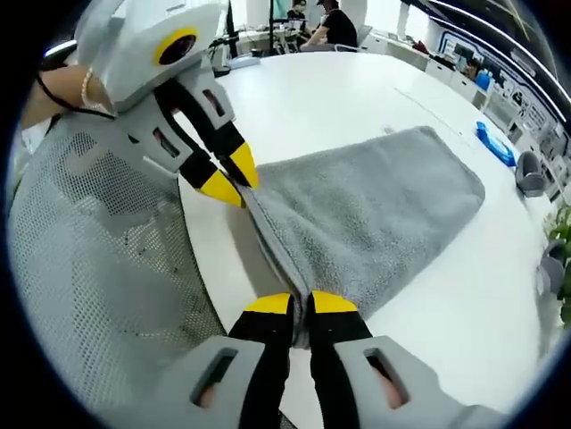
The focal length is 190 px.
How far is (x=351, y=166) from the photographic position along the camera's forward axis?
0.206 meters

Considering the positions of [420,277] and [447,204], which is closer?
[420,277]

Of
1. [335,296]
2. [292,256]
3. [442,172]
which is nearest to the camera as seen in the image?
[335,296]

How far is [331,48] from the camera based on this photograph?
146.2cm

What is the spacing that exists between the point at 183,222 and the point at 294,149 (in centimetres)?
17.4

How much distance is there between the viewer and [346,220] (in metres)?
0.173

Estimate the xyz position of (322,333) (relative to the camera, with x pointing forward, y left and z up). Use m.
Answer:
(0.065, -0.011, -0.052)

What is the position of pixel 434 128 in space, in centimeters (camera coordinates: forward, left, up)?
(30.6, -30.5, 17.7)

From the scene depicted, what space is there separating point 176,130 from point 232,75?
510 mm

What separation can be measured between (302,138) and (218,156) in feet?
0.496

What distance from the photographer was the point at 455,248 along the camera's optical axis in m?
0.167

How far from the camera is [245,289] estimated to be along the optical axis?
0.516ft

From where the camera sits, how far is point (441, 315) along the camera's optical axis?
0.130 m

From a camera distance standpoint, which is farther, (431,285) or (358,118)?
(358,118)

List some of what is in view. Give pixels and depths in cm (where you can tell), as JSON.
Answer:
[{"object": "table", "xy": [326, 89], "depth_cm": 36.5}, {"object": "mesh", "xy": [98, 269]}]

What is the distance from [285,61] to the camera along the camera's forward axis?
20.48 inches

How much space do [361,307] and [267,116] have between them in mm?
310

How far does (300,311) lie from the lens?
105mm
